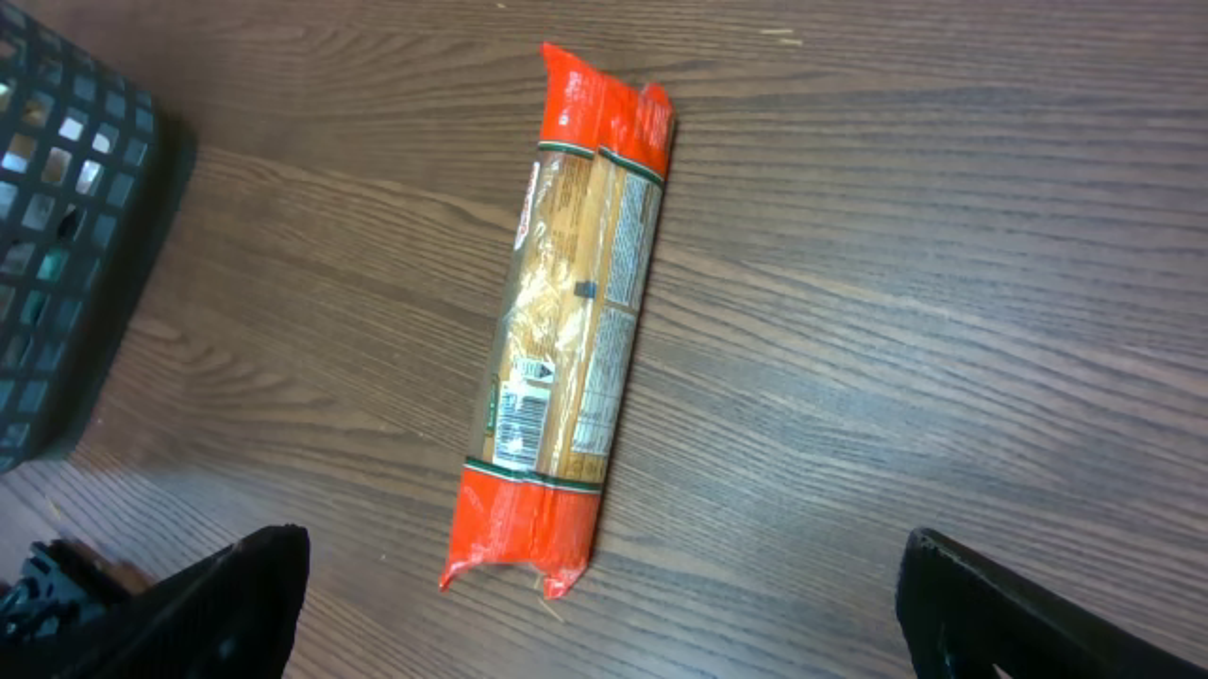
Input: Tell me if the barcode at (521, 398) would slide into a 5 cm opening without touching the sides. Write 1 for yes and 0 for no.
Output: 1
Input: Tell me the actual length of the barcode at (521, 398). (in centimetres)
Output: Roughly 4 cm
